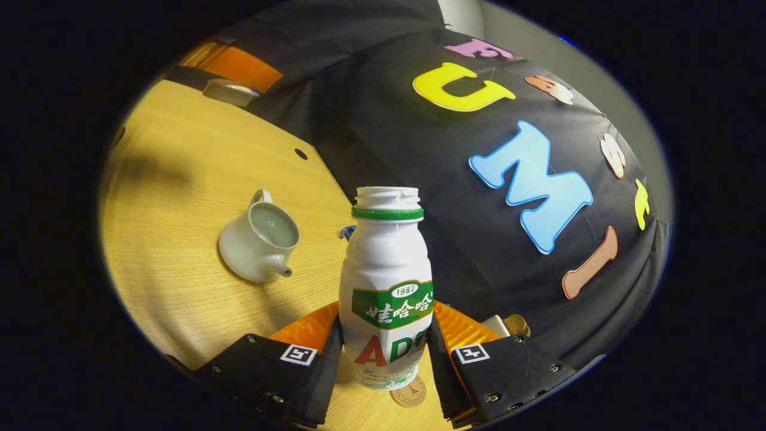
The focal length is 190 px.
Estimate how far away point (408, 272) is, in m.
0.084
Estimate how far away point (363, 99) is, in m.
0.569
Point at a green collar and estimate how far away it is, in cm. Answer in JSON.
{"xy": [388, 214], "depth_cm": 8.3}
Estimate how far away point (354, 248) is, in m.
0.091
